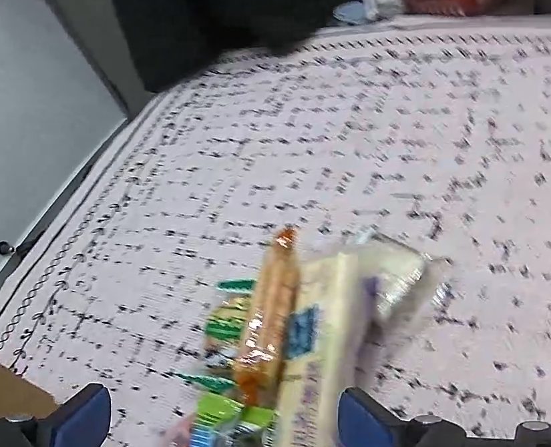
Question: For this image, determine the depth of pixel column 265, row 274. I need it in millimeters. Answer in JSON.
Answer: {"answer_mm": 289}

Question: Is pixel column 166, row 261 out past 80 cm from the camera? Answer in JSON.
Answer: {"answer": false}

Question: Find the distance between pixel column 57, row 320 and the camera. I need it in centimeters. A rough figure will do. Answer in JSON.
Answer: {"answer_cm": 43}

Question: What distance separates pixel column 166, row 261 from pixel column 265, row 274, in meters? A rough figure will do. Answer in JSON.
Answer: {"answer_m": 0.15}

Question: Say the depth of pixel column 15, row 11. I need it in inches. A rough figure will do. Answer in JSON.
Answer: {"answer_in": 51}

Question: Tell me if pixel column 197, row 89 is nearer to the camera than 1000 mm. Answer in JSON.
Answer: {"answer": true}

